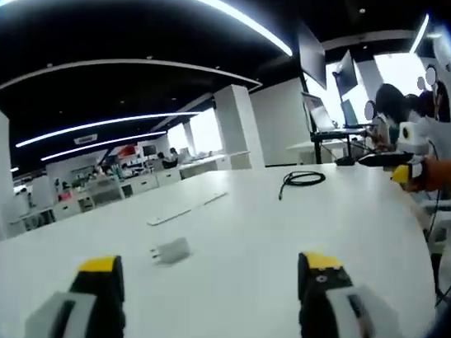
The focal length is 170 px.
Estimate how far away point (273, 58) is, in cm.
320.1
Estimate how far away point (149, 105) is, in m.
4.487
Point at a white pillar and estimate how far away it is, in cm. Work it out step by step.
Position in the image: (234, 113)
Edge pixels: (220, 132), (256, 124)
Size in the image = √((256 - 220)² + (132 - 124)²) = 37 px
Physical size ≈ 105.2 cm
Depth = focal length · physical size / size in the image = 170 · 105.2 / 37 = 483.4 cm
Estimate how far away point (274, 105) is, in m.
4.810
